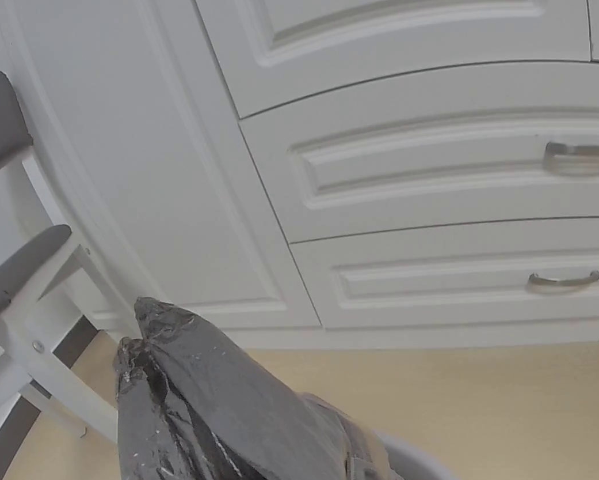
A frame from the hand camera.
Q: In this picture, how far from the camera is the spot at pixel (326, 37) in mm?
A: 292 mm.
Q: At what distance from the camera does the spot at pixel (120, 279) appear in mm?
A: 647 mm.
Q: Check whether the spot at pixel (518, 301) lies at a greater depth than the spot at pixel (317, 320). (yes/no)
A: No.
